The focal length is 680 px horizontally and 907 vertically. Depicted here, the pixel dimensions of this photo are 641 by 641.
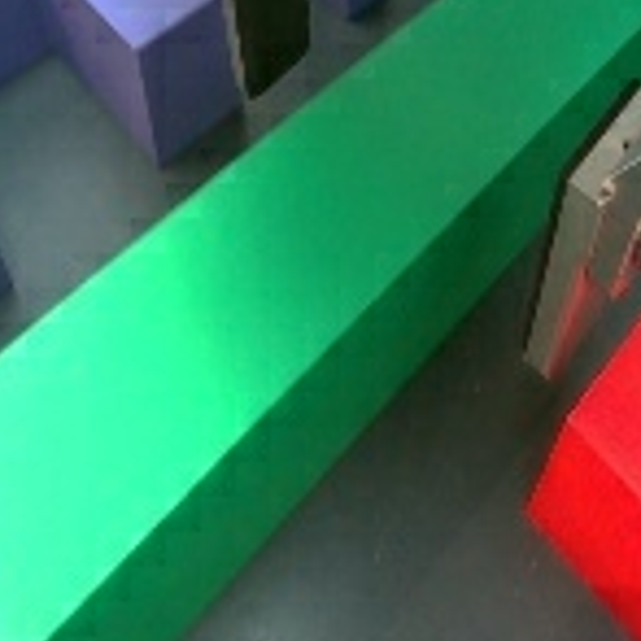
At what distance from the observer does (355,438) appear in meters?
0.15

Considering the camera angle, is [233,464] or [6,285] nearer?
[233,464]

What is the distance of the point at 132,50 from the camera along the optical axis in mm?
164

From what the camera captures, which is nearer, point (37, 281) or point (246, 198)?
point (246, 198)

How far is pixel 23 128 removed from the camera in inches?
7.62

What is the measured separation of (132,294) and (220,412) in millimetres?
25

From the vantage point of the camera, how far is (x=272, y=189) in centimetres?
13.4

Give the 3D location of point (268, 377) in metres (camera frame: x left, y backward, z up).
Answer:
(0.009, -0.115, -0.007)

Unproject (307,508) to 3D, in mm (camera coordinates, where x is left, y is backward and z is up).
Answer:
(3, -144, -30)

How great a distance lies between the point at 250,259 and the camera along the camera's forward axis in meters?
0.13

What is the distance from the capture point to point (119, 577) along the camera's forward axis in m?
0.10

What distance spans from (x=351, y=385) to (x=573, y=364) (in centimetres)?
6.1

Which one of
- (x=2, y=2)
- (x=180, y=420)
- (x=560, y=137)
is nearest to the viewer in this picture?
(x=180, y=420)

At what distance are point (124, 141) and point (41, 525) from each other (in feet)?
0.35

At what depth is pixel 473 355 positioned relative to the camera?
16.1 cm

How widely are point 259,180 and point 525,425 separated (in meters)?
0.07

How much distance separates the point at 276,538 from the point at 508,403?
58 mm

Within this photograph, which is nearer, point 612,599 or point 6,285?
point 612,599

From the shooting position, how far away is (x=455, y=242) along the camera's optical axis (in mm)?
137

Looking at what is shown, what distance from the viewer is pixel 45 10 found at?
0.650ft

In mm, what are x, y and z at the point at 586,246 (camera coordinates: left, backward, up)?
(-47, -117, 10)

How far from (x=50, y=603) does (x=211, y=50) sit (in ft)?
0.39

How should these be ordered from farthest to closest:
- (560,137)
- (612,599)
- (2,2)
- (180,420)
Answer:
(2,2) > (560,137) > (612,599) > (180,420)
